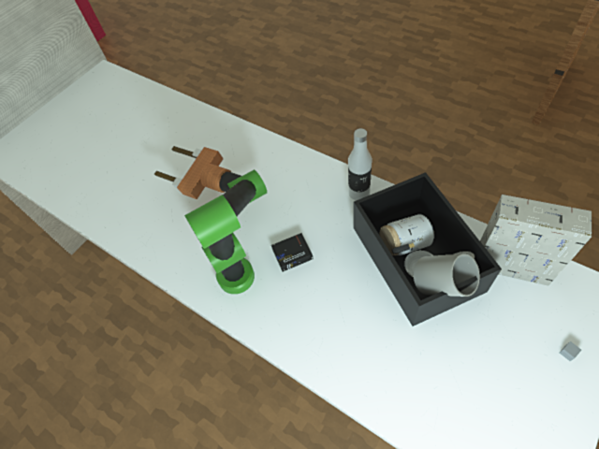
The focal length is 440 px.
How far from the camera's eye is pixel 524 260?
97.5 centimetres

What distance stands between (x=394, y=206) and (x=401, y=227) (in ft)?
0.389

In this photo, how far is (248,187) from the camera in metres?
1.040

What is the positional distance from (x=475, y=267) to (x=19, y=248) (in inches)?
78.86

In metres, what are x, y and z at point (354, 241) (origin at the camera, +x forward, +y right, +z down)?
(1.144, 0.143, 0.045)

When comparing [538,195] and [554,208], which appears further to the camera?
[538,195]

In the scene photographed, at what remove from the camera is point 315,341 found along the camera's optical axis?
1010 mm

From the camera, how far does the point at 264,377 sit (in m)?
1.601

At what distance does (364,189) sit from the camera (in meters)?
1.174

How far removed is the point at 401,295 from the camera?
0.989 m

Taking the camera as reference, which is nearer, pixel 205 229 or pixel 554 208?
pixel 205 229

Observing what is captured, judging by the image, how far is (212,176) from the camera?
1.138 metres

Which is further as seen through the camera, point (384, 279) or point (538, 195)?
point (538, 195)

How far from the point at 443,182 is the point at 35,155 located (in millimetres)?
1621

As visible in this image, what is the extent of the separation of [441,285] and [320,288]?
0.298m

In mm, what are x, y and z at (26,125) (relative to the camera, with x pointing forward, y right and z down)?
(1529, -950, -344)

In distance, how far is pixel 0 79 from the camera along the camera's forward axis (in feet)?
4.676
